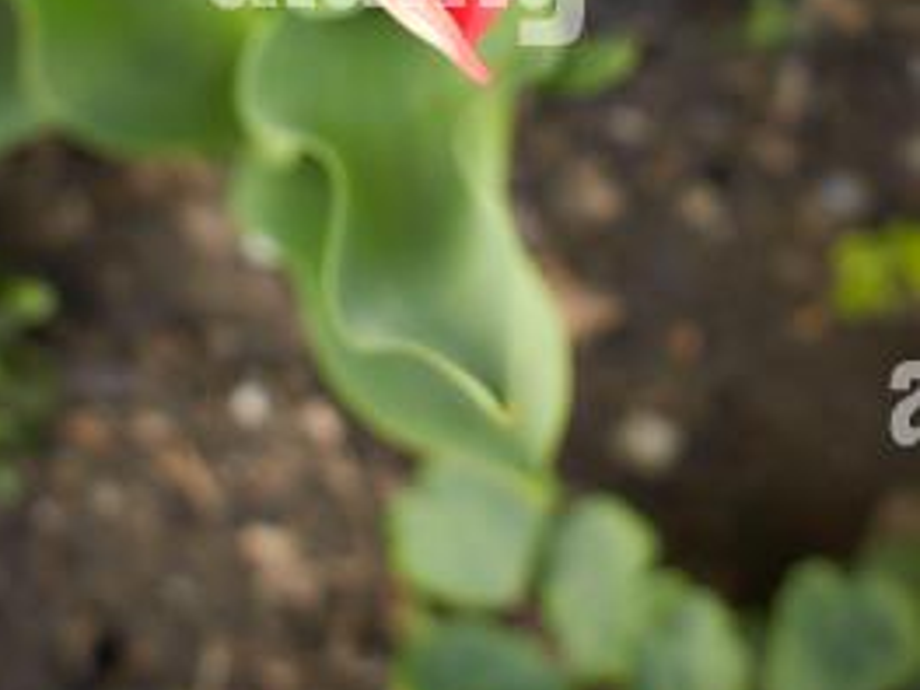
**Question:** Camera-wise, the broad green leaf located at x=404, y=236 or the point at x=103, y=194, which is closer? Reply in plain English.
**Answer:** The closer one is the broad green leaf located at x=404, y=236.

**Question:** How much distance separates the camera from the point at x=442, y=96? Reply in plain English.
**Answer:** 598 millimetres from the camera.

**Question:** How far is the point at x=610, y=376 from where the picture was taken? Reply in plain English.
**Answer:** 790 millimetres or so.

